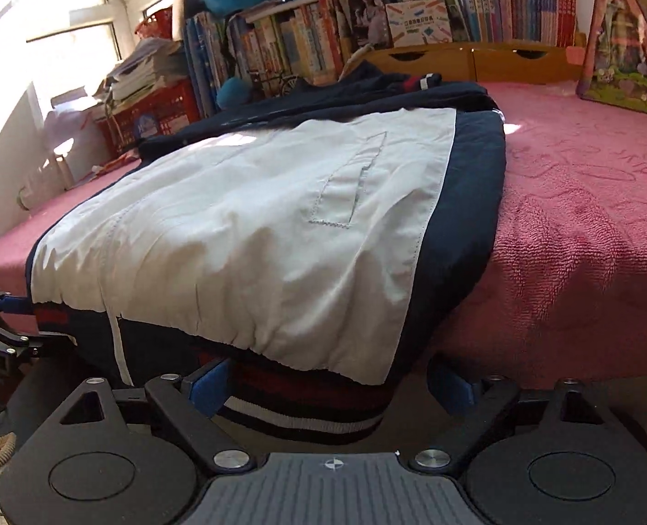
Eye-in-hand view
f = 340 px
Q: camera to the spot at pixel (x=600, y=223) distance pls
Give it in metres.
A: 0.106 m
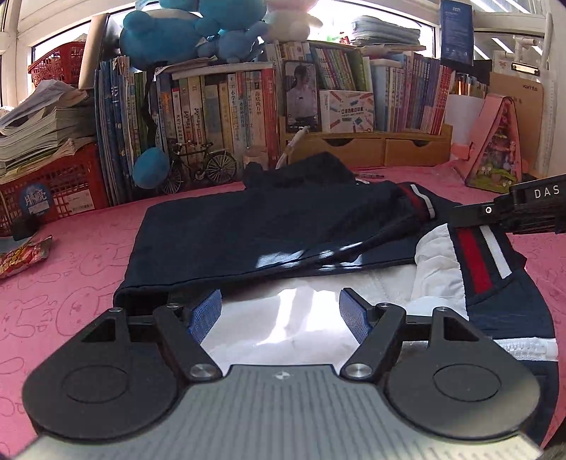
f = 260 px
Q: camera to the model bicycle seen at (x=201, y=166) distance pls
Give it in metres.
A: 0.508 m
